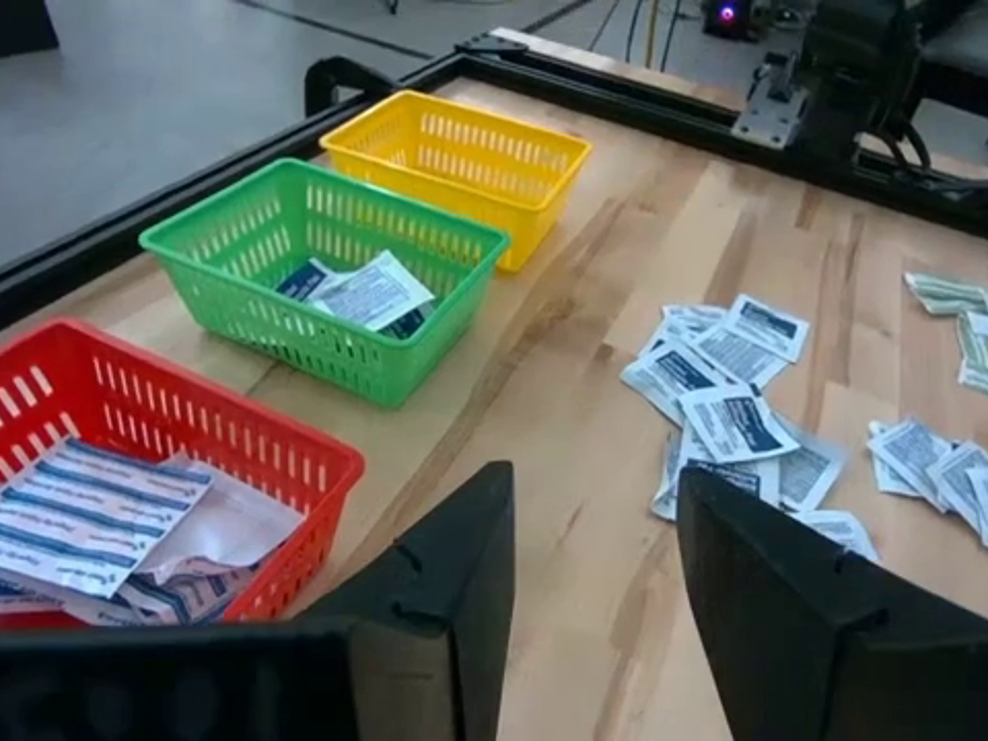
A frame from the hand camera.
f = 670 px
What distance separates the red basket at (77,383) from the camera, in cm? 27.7 cm
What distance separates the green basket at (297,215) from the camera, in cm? 40.3 cm
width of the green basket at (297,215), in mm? 155 mm
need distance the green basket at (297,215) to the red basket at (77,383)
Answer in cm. 16.8 cm
